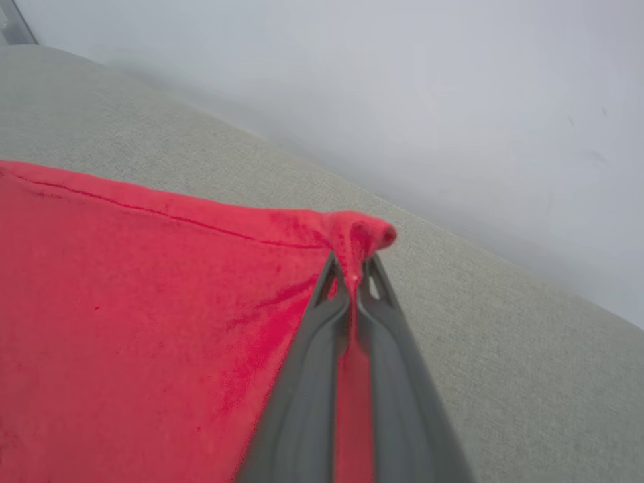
Looking through the camera, the point at (608,208) is about 39.5 centimetres away.
In camera coordinates, the point at (508,196) has a depth of 46.1 centimetres.
Relative to the camera, the point at (471,401) sits at a depth of 25.2 centimetres.
Measured from the camera, the point at (102,95) is 44.7 centimetres away.
The point at (489,174) is at a depth of 45.5 centimetres.
Out of the point at (451,148) and the point at (516,378), the one further from the camera is the point at (451,148).
